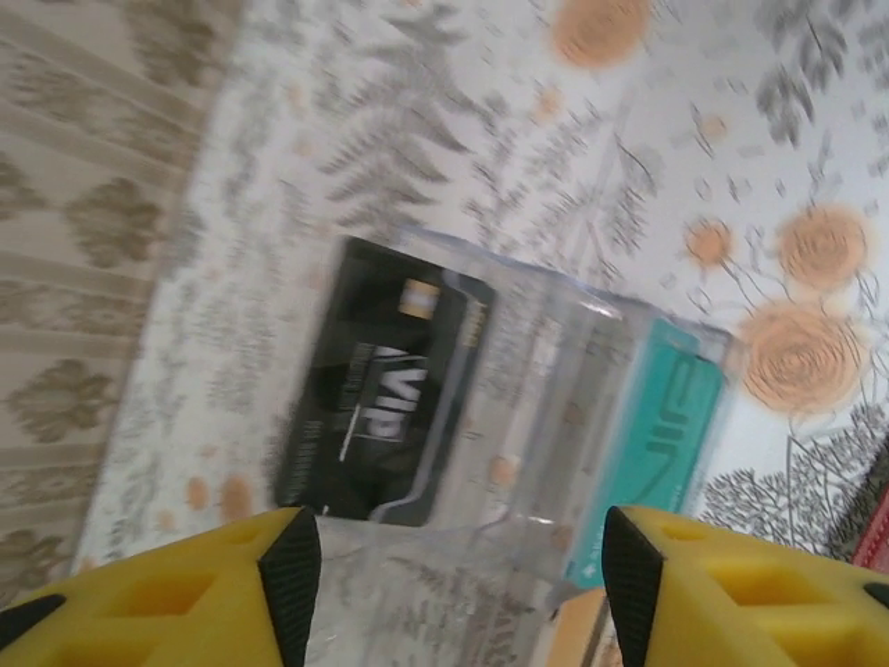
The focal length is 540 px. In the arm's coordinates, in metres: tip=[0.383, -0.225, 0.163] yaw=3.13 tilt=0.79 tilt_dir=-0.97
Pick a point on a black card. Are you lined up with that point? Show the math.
Black card: pixel (382, 403)
Spot straight below the gripper: (609, 479)
Error right in the picture ≈ -0.058 m
Error up in the picture ≈ 0.025 m
Picture right, in the arm's axes = (cos(yaw), sin(yaw)) = (cos(3.13), sin(3.13)) = (-1.000, 0.012)
Picture up, in the arm's axes = (-sin(yaw), cos(yaw)) = (-0.012, -1.000)
Move = error right * picture right + error up * picture up = -0.058 * (-1.000, 0.012) + 0.025 * (-0.012, -1.000) = (0.058, -0.026) m
New position = tip + move = (0.383, -0.225) + (0.058, -0.026) = (0.441, -0.251) m
Length of the move = sqrt(0.058^2 + (-0.026)^2) = 0.064 m
Lined up (within 0.02 m)? 0.064 >= 0.02, so no
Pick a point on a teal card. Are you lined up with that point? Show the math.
Teal card: pixel (667, 445)
Spot straight below the gripper: (609, 479)
Error right in the picture ≈ 0.016 m
Error up in the picture ≈ 0.010 m
Picture right, in the arm's axes = (cos(yaw), sin(yaw)) = (cos(3.13), sin(3.13)) = (-1.000, 0.012)
Picture up, in the arm's axes = (-sin(yaw), cos(yaw)) = (-0.012, -1.000)
Move = error right * picture right + error up * picture up = 0.016 * (-1.000, 0.012) + 0.010 * (-0.012, -1.000) = (-0.016, -0.010) m
New position = tip + move = (0.383, -0.225) + (-0.016, -0.010) = (0.367, -0.235) m
Length of the move = sqrt((-0.016)^2 + (-0.010)^2) = 0.019 m
Lined up (within 0.02 m)? 0.019 < 0.02, so yes
